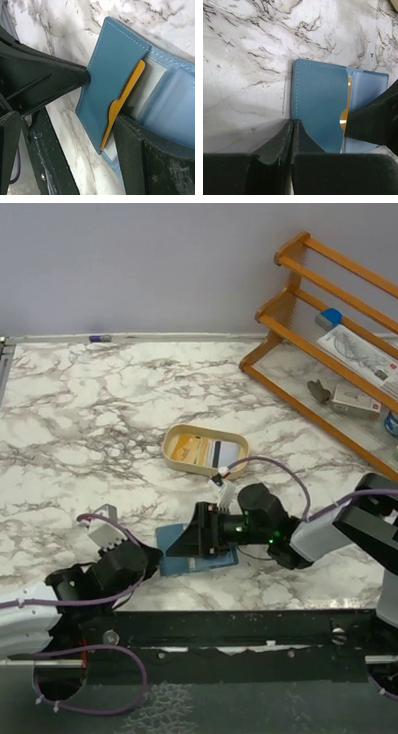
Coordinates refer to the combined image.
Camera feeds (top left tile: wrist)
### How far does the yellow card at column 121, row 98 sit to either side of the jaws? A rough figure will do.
40mm right

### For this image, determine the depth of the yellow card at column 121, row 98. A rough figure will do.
134mm

